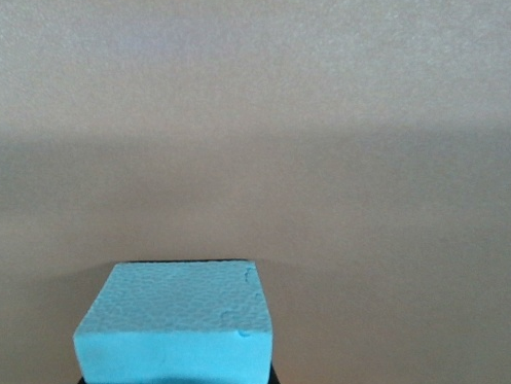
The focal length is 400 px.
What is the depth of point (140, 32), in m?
0.14
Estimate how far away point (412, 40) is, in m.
0.14
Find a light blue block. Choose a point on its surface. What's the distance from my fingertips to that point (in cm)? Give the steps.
Where the fingertips would meet: pixel (184, 380), depth ~ 16.4 cm
Light blue block: pixel (173, 339), depth ~ 11.7 cm
Ahead = object depth - fingertip depth = 11.7 - 16.4 = -4.7 cm
Right of the fingertips ~ 0.0 cm
Down from the fingertips ~ -3.0 cm
Total distance = sqrt(ahead**2 + right**2 + down**2) = sqrt((-4.7)**2 + 0.0**2 + (-3.0)**2) = 5.6 cm
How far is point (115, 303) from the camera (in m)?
0.13
